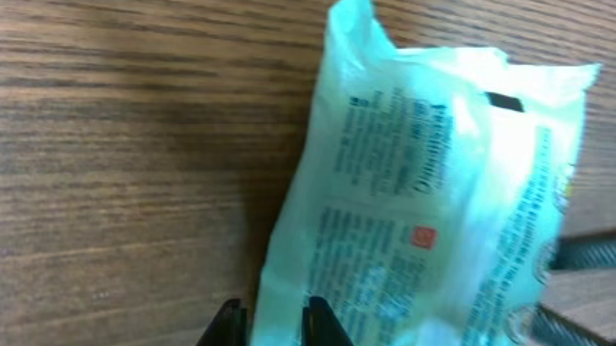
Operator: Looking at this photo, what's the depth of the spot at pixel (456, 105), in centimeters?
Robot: Estimated at 10.3 cm.
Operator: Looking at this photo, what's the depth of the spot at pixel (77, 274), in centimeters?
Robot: Estimated at 9.6 cm.
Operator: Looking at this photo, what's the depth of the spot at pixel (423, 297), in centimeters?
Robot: Estimated at 11.4 cm.
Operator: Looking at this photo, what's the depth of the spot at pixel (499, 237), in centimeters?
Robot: Estimated at 11.5 cm.
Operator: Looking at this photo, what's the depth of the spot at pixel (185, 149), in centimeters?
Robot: Estimated at 10.3 cm.
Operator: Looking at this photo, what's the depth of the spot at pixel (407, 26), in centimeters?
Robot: Estimated at 13.0 cm.
